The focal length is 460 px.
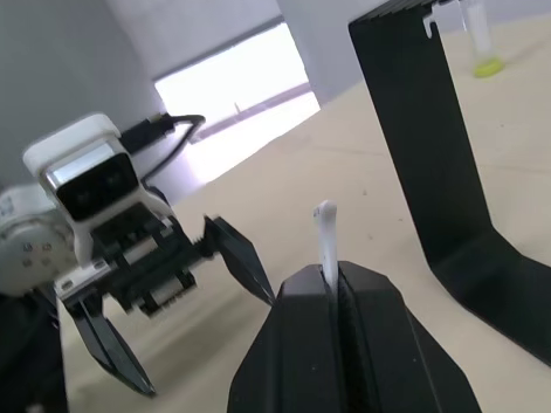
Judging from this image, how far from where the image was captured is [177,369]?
0.336 metres

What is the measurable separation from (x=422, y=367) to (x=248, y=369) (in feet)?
0.081

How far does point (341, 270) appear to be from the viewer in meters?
0.086

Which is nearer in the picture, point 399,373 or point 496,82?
point 399,373

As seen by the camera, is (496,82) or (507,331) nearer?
(507,331)

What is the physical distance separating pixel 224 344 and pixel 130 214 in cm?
13.0

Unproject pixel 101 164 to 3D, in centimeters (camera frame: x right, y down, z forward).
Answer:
(-8.7, -2.1, 22.9)

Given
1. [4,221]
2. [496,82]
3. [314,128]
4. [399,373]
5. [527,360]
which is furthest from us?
[314,128]

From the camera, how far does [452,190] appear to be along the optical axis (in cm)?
26.8

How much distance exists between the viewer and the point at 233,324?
1.157 feet

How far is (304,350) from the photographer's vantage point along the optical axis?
6.4cm

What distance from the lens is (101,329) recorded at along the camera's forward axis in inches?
10.07

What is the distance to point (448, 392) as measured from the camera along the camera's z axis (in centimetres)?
6.1

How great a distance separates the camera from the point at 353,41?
0.728 ft

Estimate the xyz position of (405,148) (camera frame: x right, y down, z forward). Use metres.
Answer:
(0.070, -0.031, 0.249)

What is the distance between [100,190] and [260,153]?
0.503 meters

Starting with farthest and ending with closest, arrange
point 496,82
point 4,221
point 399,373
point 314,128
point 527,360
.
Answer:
1. point 314,128
2. point 496,82
3. point 4,221
4. point 527,360
5. point 399,373

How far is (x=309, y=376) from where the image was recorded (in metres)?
0.061

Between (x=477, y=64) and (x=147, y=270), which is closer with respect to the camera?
(x=147, y=270)

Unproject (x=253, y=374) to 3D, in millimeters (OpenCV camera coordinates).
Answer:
(-3, 24, 64)

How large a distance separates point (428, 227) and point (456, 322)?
0.058 meters

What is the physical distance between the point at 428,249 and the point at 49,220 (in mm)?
242

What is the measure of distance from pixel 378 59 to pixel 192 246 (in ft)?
0.496
